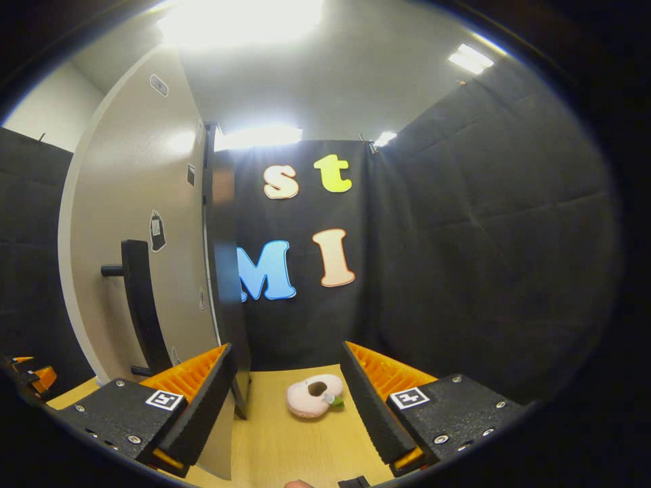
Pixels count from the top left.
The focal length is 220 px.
- Estimate the camera's range to the surface at (191, 136). In cm, please.
- 29.8 cm
- Estimate the camera's range to the surface at (435, 261). In cm, please.
- 71.3 cm
- Estimate the camera's range to the surface at (423, 194). In cm, please.
- 76.3 cm
